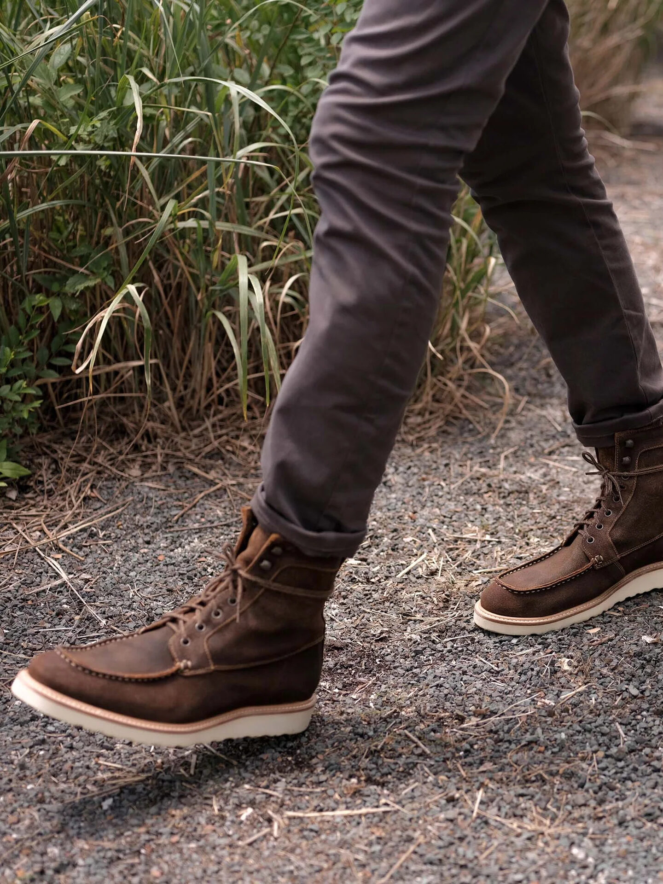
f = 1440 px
I need the length of the white wedge sole near (163,730). I need it in feet.
Answer:
0.9 ft.
I'd like the distance from the camera to the brown suede boot near (202,656). I need it in feet.
Answer:
4.7 ft.
please estimate depth for the white wedge sole near (163,730)
I need it in feet.
Answer:
4.6 ft.
What size is the brown suede boot near (202,656) along its longest edge (feet)?
Answer:
1.0 ft.
Camera distance of the cuffed pant hem near (303,535) (feet)?
Answer:
4.5 ft.
